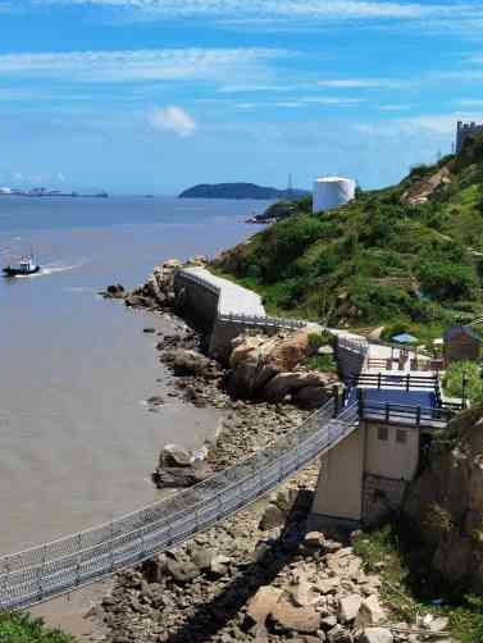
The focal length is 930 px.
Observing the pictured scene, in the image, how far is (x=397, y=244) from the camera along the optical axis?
156 feet

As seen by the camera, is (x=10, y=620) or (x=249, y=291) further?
(x=249, y=291)

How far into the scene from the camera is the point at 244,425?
33758mm

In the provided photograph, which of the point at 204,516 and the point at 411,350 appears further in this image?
the point at 411,350

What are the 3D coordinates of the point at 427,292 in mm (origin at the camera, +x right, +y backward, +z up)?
(8059, -40459, 1222)

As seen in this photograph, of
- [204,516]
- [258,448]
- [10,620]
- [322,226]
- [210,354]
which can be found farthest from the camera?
[322,226]

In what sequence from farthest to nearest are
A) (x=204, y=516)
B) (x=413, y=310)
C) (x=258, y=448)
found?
(x=413, y=310), (x=258, y=448), (x=204, y=516)

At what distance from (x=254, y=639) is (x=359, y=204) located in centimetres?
4726

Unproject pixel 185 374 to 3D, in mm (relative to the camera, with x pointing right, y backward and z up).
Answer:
(-2650, -43720, -2523)

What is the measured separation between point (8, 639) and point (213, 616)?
6668mm

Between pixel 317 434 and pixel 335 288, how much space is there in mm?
23992

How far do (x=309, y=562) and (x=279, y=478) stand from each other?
2506 millimetres

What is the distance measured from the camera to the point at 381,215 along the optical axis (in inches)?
2070

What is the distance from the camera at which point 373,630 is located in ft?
57.9

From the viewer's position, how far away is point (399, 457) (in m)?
22.4

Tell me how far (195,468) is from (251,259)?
1270 inches

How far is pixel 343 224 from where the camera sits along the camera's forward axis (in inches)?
2193

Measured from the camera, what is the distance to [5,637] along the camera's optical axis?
45.7 feet

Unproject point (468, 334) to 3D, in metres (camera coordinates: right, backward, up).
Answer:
(6.68, -27.33, -0.41)

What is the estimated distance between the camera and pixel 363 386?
25343 millimetres

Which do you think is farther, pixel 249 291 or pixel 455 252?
pixel 249 291

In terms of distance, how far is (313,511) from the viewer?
23196 millimetres

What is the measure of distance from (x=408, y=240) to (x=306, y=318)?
7.02 meters
